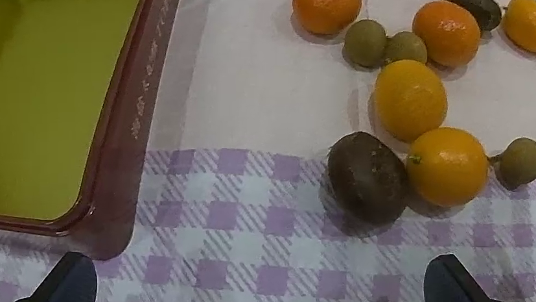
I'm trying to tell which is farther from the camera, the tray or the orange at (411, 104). the tray
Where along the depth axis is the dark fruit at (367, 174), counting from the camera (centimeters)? 15.5 cm
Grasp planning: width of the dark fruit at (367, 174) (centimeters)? 4.1 cm
